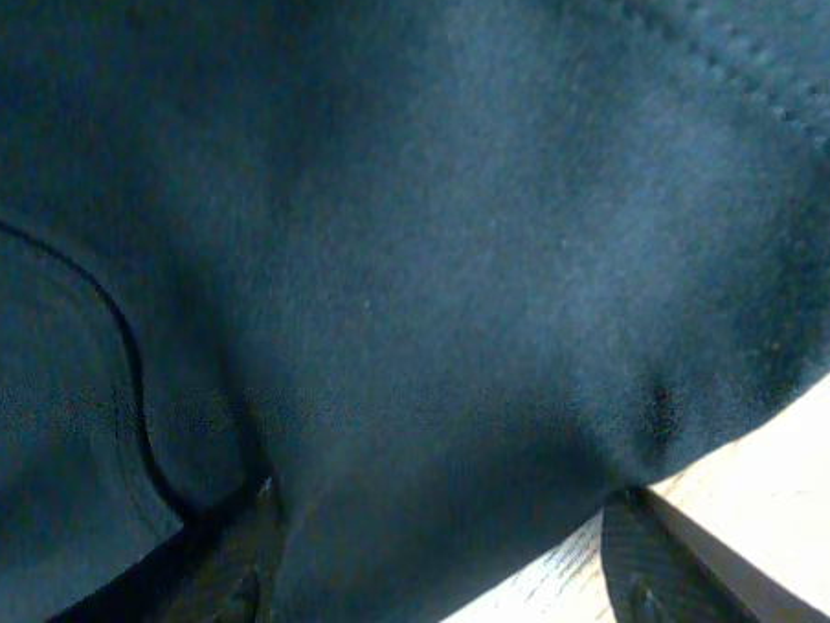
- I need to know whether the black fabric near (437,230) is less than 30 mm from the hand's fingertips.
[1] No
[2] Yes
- 1
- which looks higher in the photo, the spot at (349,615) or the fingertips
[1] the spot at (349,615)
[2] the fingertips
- 2
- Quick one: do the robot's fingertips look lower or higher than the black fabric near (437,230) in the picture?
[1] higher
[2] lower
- 2
